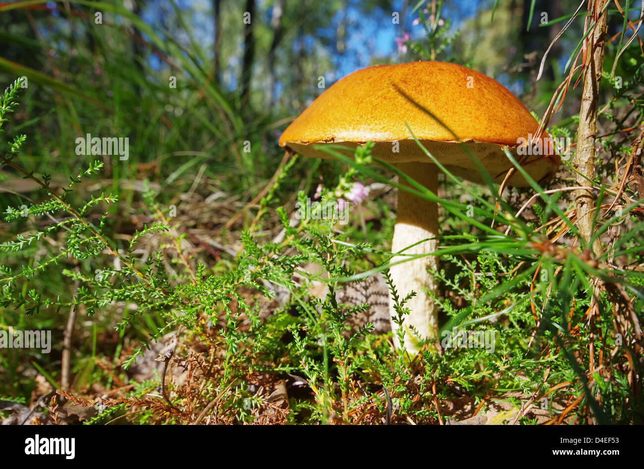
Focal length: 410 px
Let's figure out how wide the mushroom stem @ (416, 269) is. No need to be exact.
2 centimeters
Tell me the width of the mushroom @ (397, 147) in the real world. No need to be exact.
12 centimeters
The mushroom stem @ (416, 269) length? No need to be exact.
10 centimeters
Work out whether the mushroom @ (397, 147) or the mushroom stem @ (416, 269) is the more distant one.
the mushroom stem
